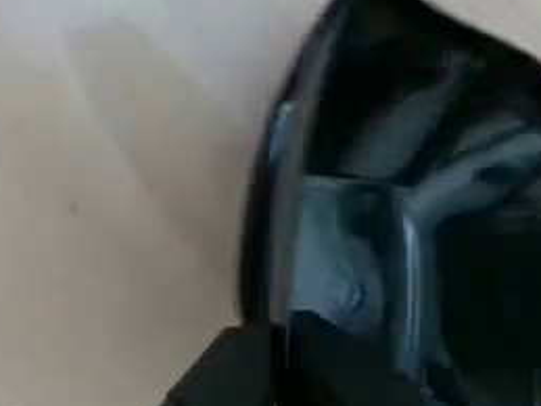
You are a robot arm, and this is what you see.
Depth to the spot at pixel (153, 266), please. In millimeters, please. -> 155 mm
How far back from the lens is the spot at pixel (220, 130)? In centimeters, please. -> 16.2 cm
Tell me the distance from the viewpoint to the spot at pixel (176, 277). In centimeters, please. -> 15.8 cm
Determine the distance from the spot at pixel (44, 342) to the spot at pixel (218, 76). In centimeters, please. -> 7.3 cm
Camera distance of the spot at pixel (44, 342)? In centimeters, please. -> 14.5 cm
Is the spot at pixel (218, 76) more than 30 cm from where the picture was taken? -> no
